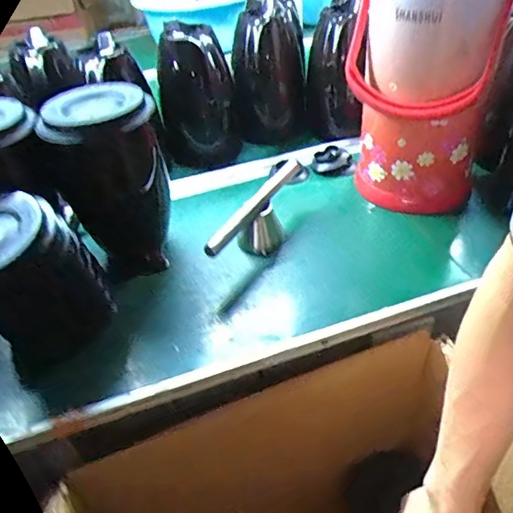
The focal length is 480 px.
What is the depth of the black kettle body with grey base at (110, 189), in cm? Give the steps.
Edge pixels: (97, 82), (135, 274)
True size ~ 23.2 cm
Size in pixels = sqrt((135 - 97)**2 + (274 - 82)**2) = 196 px
Distance = focal length * true size / size in pixels = 480 * 23.2 / 196 = 56.8 cm
